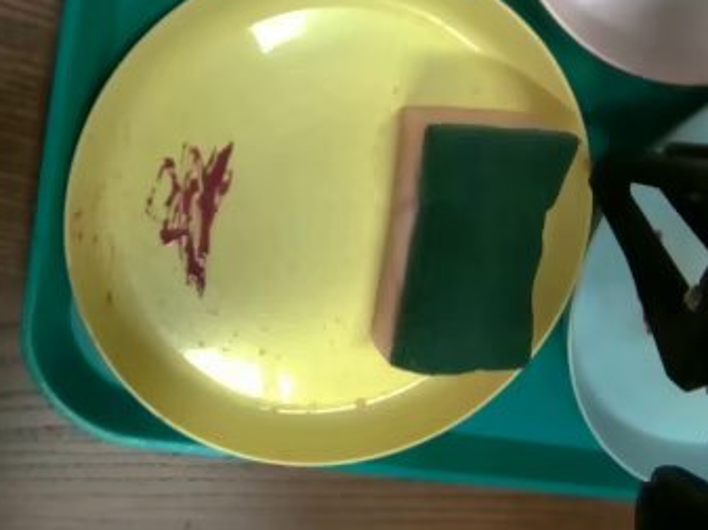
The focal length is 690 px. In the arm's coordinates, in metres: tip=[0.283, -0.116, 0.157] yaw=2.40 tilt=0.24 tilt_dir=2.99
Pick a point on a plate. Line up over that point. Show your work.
Plate: pixel (230, 179)
Where the gripper would land: (218, 207)
Error right in the image ≈ 0.004 m
Error up in the image ≈ 0.010 m
Image right, in the arm's axes = (cos(yaw), sin(yaw)) = (cos(2.40), sin(2.40)) = (-0.737, 0.675)
Image up, in the arm's axes = (-sin(yaw), cos(yaw)) = (-0.675, -0.737)
Move = error right * image right + error up * image up = 0.004 * (-0.737, 0.675) + 0.010 * (-0.675, -0.737) = (-0.010, -0.005) m
Target = tip + move = (0.283, -0.116) + (-0.010, -0.005) = (0.273, -0.121) m
Length of the move = sqrt((-0.010)^2 + (-0.005)^2) = 0.011 m
Lined up already (within 0.02 m)? 0.011 < 0.02, so yes
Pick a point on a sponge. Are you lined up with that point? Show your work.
Sponge: pixel (482, 162)
Where the gripper would land: (218, 207)
Error right in the image ≈ 0.084 m
Error up in the image ≈ 0.020 m
Image right, in the arm's axes = (cos(yaw), sin(yaw)) = (cos(2.40), sin(2.40)) = (-0.737, 0.675)
Image up, in the arm's axes = (-sin(yaw), cos(yaw)) = (-0.675, -0.737)
Move = error right * image right + error up * image up = 0.084 * (-0.737, 0.675) + 0.020 * (-0.675, -0.737) = (-0.075, 0.042) m
Target = tip + move = (0.283, -0.116) + (-0.075, 0.042) = (0.208, -0.074) m
Length of the move = sqrt((-0.075)^2 + 0.042^2) = 0.086 m
Lined up (within 0.02 m)? 0.086 >= 0.02, so no
